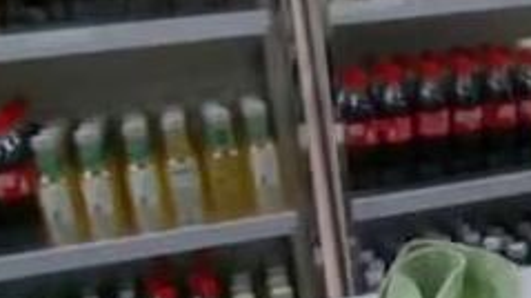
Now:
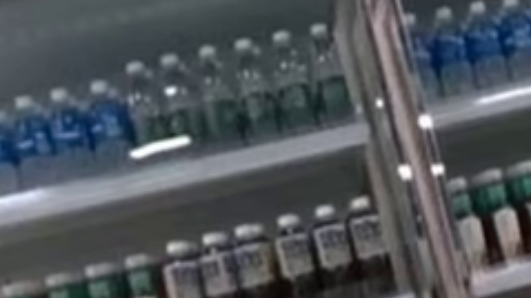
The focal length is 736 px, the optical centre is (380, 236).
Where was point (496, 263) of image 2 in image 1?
out of view
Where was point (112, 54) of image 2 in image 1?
out of view
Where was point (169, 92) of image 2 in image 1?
out of view
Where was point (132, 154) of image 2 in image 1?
out of view
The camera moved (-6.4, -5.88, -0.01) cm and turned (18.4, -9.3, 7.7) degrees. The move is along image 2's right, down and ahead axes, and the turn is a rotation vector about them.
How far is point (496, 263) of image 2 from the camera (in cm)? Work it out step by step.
Same point in image 1: out of view, so can't triangulate
Estimated depth: about 140.3 cm
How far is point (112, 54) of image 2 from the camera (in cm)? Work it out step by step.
Same point in image 1: out of view, so can't triangulate
Estimated depth: about 157.3 cm
